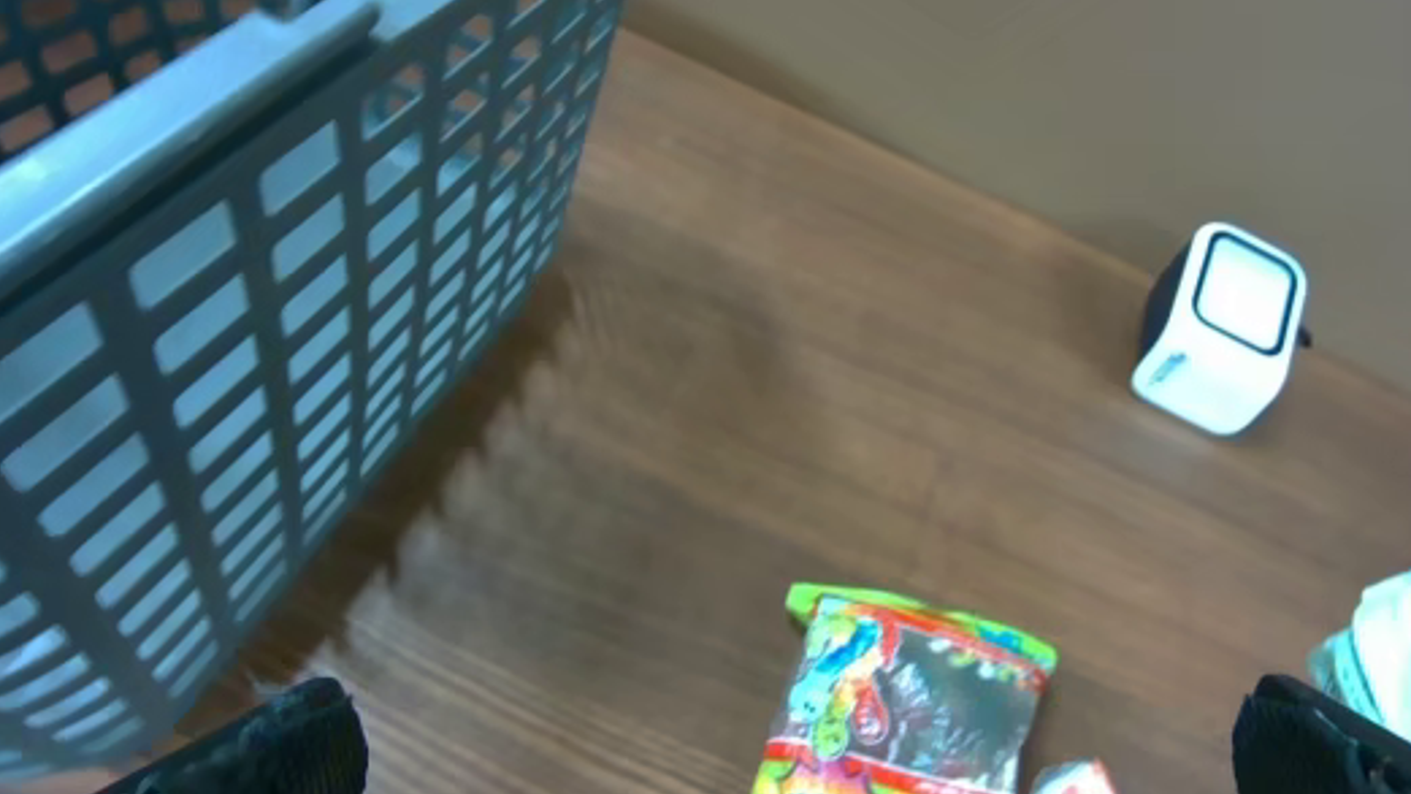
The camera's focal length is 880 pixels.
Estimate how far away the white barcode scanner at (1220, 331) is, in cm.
63.6
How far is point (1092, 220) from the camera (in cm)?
71.0
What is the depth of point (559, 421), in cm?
46.8
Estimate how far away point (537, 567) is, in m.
0.42
